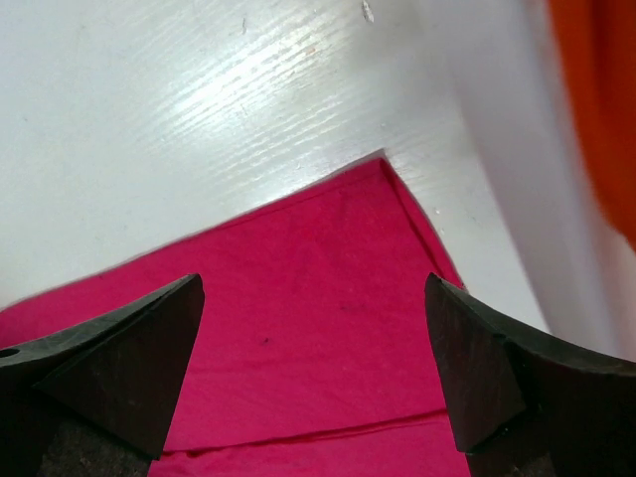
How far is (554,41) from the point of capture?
14.7 cm

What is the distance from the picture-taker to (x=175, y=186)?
235mm

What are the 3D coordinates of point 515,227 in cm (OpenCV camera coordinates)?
(9.5, -0.5, 19.5)

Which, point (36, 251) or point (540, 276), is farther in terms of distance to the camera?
point (36, 251)

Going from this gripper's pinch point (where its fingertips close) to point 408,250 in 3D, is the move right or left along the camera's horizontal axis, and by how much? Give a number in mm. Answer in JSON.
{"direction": "right", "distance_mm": 51}

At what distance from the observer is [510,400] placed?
80 mm

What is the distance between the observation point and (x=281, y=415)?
354 mm

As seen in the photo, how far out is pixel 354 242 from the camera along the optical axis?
0.224 meters

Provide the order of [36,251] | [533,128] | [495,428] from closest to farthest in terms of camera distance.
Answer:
[495,428] < [533,128] < [36,251]

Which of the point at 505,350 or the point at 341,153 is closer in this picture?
the point at 505,350

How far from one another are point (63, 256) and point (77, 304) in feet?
0.181

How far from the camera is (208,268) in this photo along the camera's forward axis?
10.52 inches

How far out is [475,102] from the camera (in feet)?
0.547

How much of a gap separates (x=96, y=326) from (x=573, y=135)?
187mm

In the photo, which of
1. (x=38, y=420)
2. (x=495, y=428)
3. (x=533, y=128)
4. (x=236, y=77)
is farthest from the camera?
(x=236, y=77)

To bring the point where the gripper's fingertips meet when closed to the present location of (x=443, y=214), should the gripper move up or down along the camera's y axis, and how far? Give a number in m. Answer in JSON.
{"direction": "up", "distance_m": 0.030}

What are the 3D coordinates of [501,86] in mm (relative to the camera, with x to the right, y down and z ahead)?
(73, -62, 161)

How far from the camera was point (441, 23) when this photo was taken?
0.153m

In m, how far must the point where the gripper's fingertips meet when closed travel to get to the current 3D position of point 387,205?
0.074

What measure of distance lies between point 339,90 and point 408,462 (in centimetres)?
31.9

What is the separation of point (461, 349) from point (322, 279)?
0.144 metres

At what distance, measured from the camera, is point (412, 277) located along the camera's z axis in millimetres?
227

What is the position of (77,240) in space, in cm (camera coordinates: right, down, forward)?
(-18.5, 0.3, 28.8)

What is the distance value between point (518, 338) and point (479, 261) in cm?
13.1

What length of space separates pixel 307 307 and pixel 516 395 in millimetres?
194

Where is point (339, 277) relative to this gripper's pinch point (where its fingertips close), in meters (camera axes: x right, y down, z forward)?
(0.013, 0.007, 0.092)

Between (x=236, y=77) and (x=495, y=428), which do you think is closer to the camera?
(x=495, y=428)
